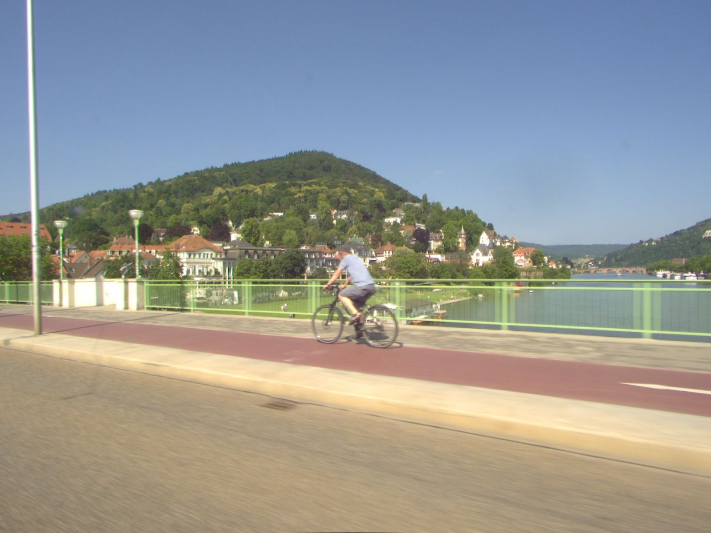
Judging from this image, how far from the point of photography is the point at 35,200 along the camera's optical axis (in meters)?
9.94

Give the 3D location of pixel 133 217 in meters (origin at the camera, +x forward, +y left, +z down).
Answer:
(15.53, 7.97, -1.69)

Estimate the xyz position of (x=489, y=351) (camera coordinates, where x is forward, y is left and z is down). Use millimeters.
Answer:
(7183, -2209, 1344)

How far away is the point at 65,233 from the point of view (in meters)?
18.6

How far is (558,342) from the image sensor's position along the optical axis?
25.9 feet

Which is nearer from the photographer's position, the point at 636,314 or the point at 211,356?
the point at 211,356

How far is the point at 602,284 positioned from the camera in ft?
27.0

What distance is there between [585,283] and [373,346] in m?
4.22

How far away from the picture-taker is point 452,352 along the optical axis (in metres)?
7.08

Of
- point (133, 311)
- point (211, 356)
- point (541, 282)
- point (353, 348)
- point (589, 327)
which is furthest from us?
point (133, 311)

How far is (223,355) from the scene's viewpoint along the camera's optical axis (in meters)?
7.18

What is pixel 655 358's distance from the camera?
656 centimetres

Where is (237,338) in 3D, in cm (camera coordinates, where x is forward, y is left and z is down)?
(880, 239, 141)

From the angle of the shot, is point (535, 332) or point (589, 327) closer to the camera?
point (589, 327)

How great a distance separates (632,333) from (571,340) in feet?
3.58

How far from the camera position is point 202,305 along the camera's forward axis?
14110 mm

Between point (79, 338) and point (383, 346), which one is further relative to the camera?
point (79, 338)

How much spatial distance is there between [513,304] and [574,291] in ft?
3.81

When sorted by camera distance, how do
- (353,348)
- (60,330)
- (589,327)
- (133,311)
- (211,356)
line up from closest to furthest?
(211,356), (353,348), (589,327), (60,330), (133,311)

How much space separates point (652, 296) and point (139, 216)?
50.6 ft

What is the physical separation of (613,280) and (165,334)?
9.22 metres

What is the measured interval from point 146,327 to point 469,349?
791cm

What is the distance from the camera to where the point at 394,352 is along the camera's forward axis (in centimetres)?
726
